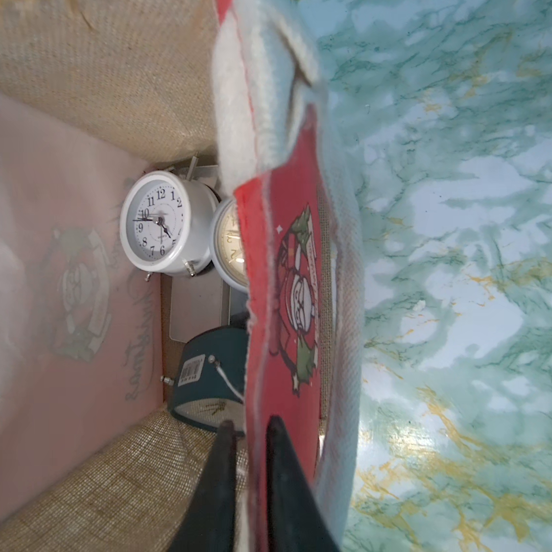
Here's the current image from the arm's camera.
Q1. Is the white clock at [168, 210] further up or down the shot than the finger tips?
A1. up

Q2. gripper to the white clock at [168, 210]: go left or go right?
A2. left

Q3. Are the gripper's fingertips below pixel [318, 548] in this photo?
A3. no

